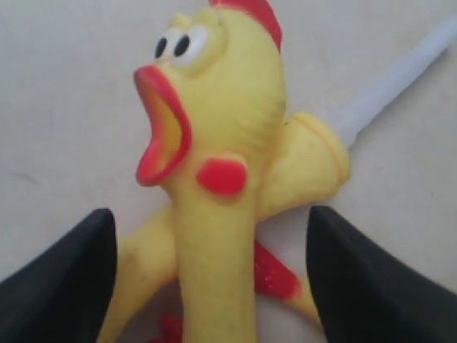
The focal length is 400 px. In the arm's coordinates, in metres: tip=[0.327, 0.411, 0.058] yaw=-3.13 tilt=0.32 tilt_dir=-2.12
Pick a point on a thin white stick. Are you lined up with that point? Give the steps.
Thin white stick: pixel (357, 116)
Going straight down, the gripper lands at: (210, 229)
Offset right in the image: about 0.086 m
Offset up in the image: about 0.034 m
Image right, in the arm's axes = (cos(yaw), sin(yaw)) = (cos(-3.13), sin(-3.13)) = (-1.000, -0.012)
Image up, in the arm's axes = (-sin(yaw), cos(yaw)) = (0.012, -1.000)
Move = offset right * image right + offset up * image up = 0.086 * (-1.000, -0.012) + 0.034 * (0.012, -1.000) = (-0.086, -0.035) m
Target = tip + move = (0.327, 0.411) + (-0.086, -0.035) = (0.241, 0.376) m
Length of the move = sqrt((-0.086)^2 + (-0.035)^2) = 0.093 m
Lined up (within 0.02 m)? 0.093 >= 0.02, so no
